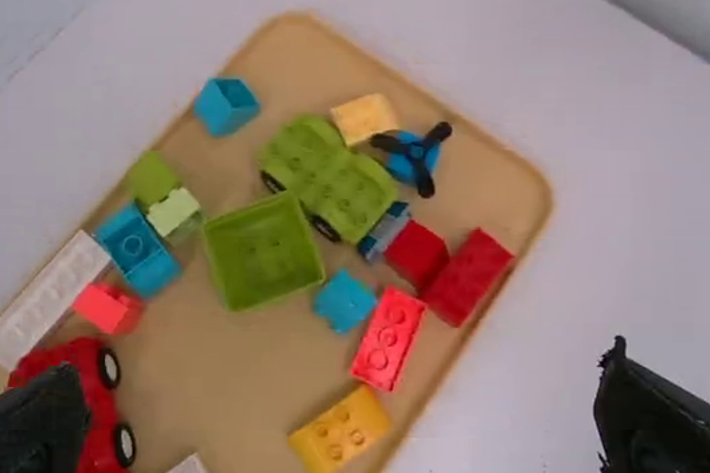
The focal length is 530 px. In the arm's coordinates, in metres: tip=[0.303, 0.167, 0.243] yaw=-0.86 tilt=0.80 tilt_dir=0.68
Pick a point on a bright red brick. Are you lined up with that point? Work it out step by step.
Bright red brick: pixel (389, 339)
Where the gripper would land if lowered vertically: (331, 387)
Offset right in the picture ≈ 0.039 m
Offset up in the picture ≈ 0.031 m
Picture right, in the arm's axes = (cos(yaw), sin(yaw)) = (cos(-0.86), sin(-0.86)) = (0.652, -0.758)
Picture up, in the arm's axes = (-sin(yaw), cos(yaw)) = (0.758, 0.652)
Move = offset right · picture right + offset up · picture up = 0.039 · (0.652, -0.758) + 0.031 · (0.758, 0.652) = (0.049, -0.009) m
New position = tip + move = (0.303, 0.167) + (0.049, -0.009) = (0.352, 0.158) m
Length of the move = √(0.049² + (-0.009)²) = 0.050 m
Lined up (within 0.02 m)? 0.050 ≥ 0.02, so no
